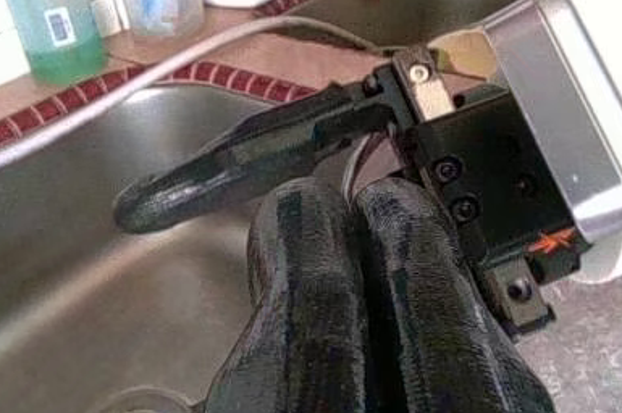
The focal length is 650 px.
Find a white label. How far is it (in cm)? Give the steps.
Position in the image: (60, 25)
Edges: (54, 8), (66, 44)
Apparent size = sqrt((66 - 54)^2 + (44 - 8)^2) = 38 px
Real size ≈ 2.8 cm
Depth = focal length * real size / apparent size = 650 * 2.8 / 38 = 47.9 cm
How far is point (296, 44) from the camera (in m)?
0.54
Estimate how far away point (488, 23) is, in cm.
11.1
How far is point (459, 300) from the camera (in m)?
0.07
